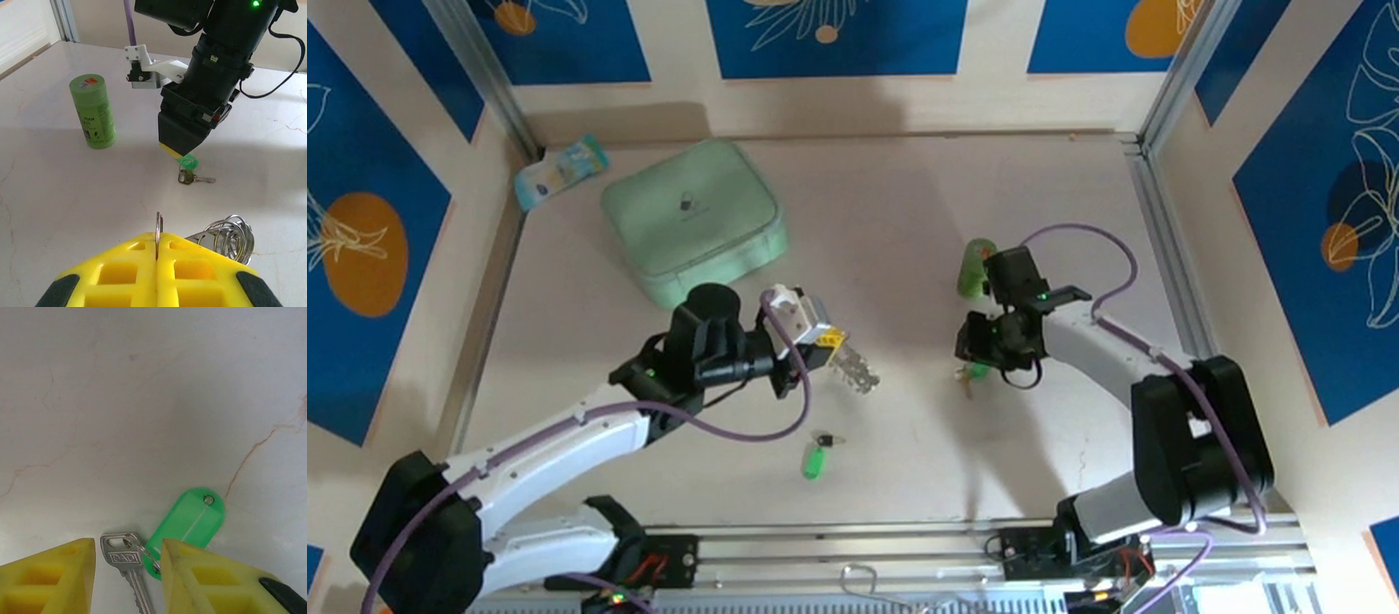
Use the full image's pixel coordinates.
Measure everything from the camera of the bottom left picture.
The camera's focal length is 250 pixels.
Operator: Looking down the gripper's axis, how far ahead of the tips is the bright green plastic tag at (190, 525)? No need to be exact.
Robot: 2 centimeters
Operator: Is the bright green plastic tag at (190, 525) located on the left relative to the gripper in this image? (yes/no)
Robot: No
